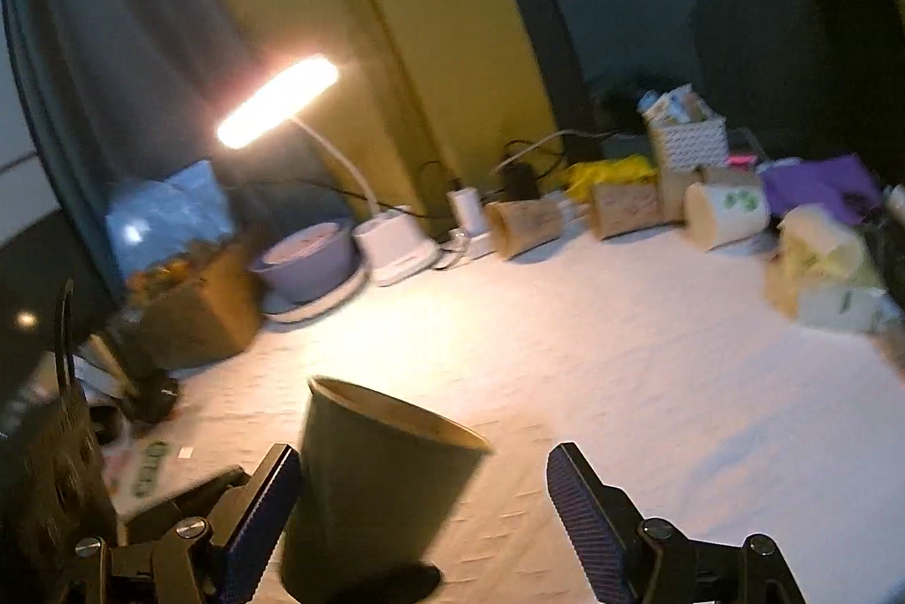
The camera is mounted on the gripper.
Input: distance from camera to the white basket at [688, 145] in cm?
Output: 37.1
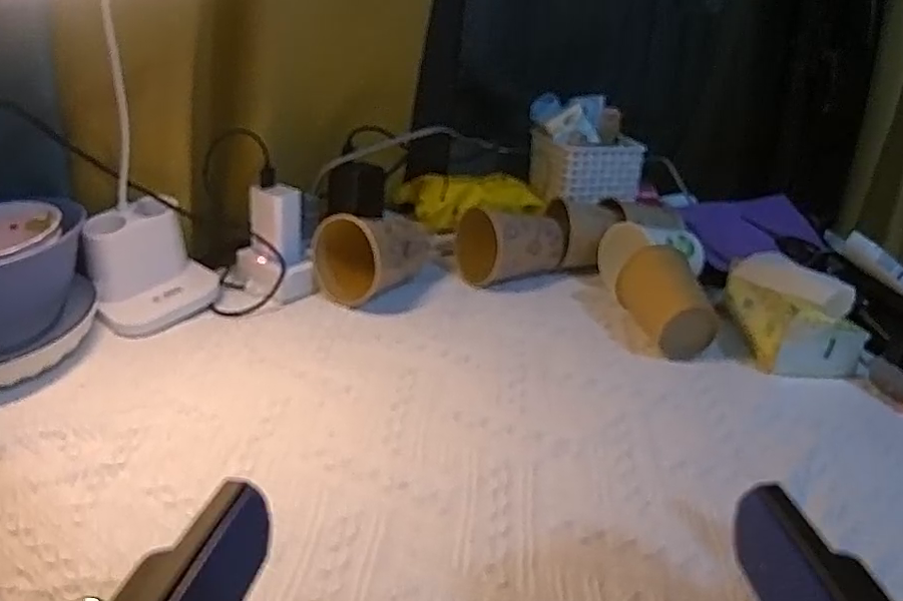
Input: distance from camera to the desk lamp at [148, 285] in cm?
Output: 44.8
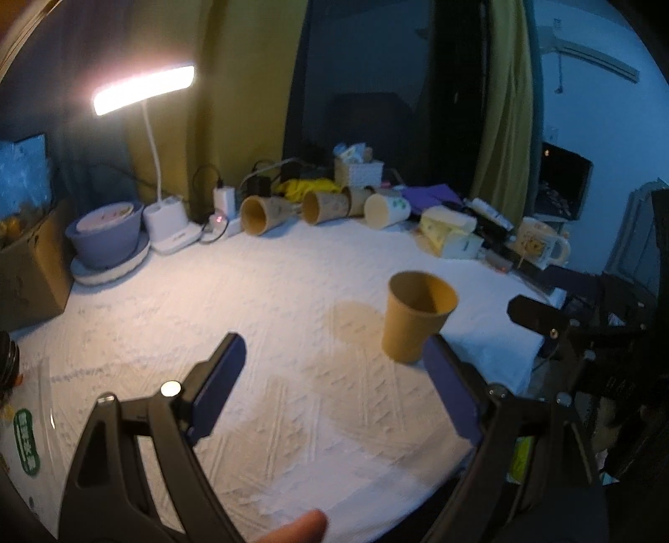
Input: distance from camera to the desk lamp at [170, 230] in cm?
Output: 41.8
